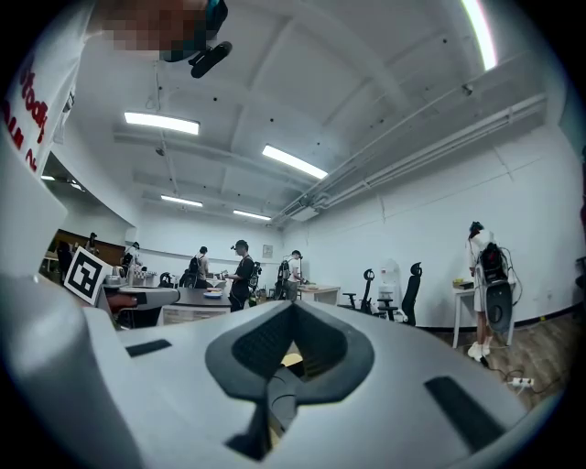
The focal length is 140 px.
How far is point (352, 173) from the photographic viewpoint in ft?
10.215

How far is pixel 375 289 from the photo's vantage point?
2363 mm

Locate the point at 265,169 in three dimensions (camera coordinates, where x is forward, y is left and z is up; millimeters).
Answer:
(3045, 652, 1511)

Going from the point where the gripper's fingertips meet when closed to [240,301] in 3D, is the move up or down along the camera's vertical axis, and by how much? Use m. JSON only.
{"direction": "down", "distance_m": 0.952}

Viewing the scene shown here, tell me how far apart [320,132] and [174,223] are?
5.209 meters

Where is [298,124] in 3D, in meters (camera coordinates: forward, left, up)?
(2.122, -0.093, 1.974)

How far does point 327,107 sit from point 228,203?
3.548 m

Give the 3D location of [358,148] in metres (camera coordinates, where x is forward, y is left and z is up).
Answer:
(2.584, -1.408, 1.842)

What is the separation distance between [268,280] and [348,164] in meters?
4.759

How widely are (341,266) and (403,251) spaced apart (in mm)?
1461

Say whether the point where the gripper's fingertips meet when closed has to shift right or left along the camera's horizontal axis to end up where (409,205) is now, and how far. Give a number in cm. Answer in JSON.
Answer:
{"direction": "right", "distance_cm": 208.5}

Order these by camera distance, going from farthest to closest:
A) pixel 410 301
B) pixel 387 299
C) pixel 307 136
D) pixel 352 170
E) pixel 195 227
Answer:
pixel 195 227
pixel 352 170
pixel 307 136
pixel 387 299
pixel 410 301

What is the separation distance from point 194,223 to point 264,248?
9.072ft

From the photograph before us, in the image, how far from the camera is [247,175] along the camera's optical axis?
3.281 m

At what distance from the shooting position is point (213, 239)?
14.946ft

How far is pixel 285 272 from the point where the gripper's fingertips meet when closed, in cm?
282.6

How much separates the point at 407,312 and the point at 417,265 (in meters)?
0.618

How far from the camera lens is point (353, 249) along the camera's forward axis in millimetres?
2957

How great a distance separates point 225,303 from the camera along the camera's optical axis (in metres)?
1.363

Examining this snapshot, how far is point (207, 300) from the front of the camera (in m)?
1.345

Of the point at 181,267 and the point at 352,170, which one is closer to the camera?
the point at 352,170

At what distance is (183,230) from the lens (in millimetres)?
4077

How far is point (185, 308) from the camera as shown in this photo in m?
1.049

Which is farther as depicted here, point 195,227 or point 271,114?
point 195,227

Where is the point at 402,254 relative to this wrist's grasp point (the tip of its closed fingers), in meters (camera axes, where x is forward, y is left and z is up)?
(1.956, -1.920, -0.315)

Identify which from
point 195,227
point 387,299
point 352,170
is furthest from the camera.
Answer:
point 195,227

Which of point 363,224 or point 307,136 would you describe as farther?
point 363,224
